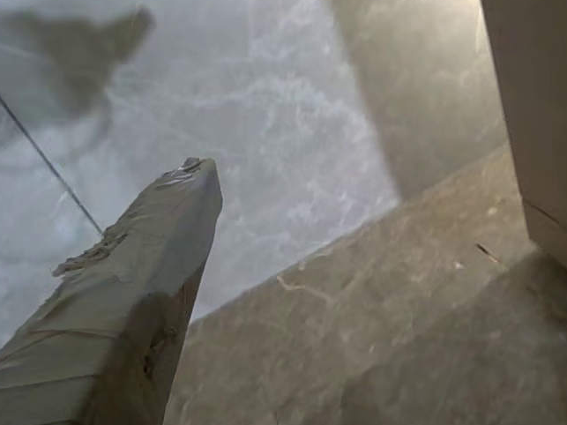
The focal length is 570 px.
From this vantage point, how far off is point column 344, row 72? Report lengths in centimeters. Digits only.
68.5

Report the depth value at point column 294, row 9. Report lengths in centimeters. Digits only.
63.5

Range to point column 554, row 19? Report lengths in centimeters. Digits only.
38.3

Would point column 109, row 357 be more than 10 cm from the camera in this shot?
No

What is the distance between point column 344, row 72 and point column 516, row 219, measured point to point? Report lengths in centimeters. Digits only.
27.7

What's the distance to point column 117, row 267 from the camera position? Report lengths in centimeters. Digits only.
9.0

